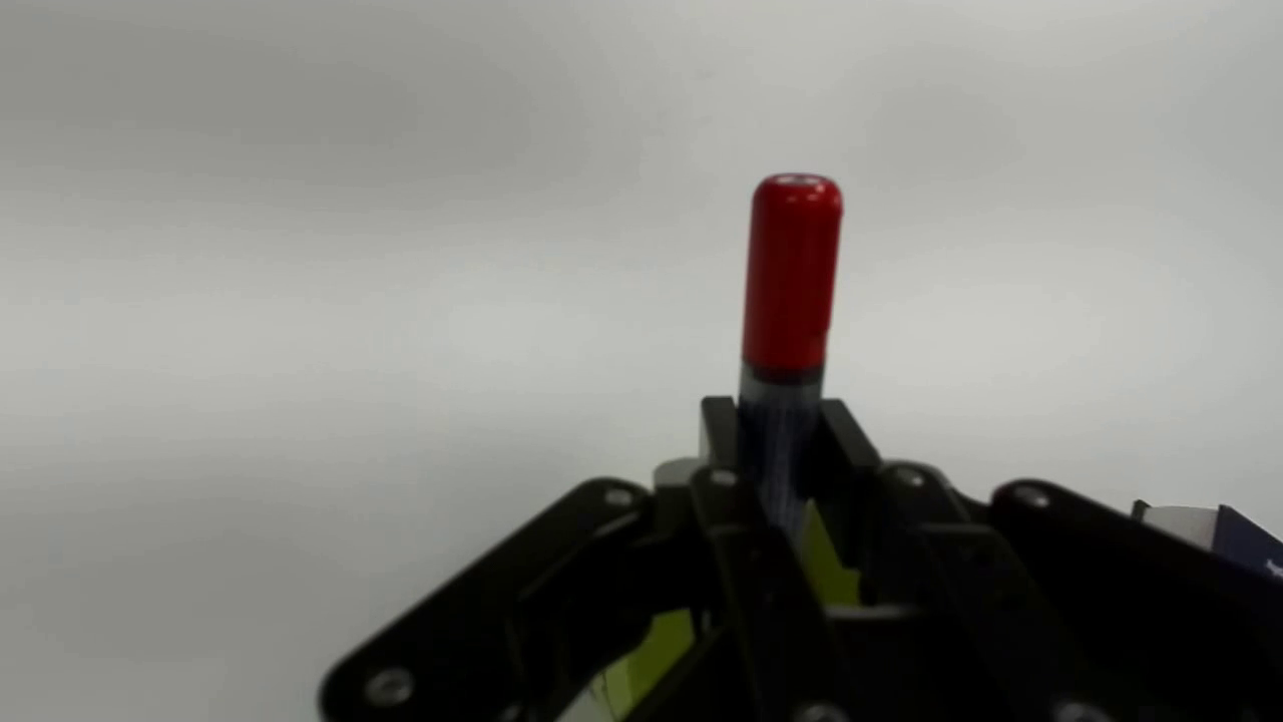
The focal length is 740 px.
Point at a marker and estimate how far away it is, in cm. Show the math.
Location: (795, 229)
Edges: (742, 351), (824, 360)
Apparent span = √((824 − 742)² + (360 − 351)²) = 82 px
True span ≈ 1.6 cm
Distance from the camera = focal length × true span ÷ apparent span = 740 × 1.6 ÷ 82 = 14.4 cm
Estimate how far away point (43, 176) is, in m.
0.232
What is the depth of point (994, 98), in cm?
38.7
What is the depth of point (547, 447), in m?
0.274
